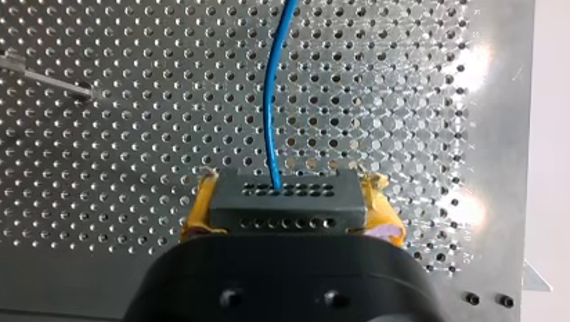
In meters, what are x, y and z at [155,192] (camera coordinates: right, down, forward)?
(-0.126, 0.031, 0.408)

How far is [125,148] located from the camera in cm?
41.0

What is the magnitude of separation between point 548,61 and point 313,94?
0.219 metres

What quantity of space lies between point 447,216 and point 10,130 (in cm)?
43.7

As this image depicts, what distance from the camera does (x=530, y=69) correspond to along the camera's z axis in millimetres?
382

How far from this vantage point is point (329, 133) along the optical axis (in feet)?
1.310

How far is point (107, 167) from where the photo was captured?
0.412 meters

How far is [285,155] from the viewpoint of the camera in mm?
401

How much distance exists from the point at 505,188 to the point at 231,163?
0.256 metres

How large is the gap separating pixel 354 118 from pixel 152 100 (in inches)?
7.70

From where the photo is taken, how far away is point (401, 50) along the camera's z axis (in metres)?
0.387

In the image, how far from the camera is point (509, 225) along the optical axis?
38.2cm

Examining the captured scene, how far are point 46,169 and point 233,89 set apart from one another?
0.203 meters

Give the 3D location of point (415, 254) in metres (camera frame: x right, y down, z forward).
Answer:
(0.125, 0.090, 0.397)

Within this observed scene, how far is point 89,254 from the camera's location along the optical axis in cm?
41.1

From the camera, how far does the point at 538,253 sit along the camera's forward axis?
38.7cm

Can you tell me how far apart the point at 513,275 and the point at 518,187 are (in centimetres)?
8.2

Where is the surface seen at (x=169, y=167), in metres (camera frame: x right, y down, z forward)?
(-0.112, 0.007, 0.406)
